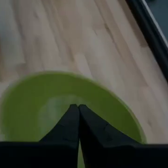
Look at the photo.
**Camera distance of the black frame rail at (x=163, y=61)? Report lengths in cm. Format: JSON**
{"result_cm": 31.7}

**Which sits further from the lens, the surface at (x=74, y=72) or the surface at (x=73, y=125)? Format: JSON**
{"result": "surface at (x=74, y=72)"}

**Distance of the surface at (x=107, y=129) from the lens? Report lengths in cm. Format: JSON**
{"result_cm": 7.1}

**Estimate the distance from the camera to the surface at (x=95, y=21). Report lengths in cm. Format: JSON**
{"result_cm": 33.7}

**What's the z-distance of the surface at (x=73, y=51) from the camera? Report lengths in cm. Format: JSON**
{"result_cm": 31.3}

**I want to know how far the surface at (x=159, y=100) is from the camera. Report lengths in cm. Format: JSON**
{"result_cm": 30.6}

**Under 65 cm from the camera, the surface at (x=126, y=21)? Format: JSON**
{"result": true}

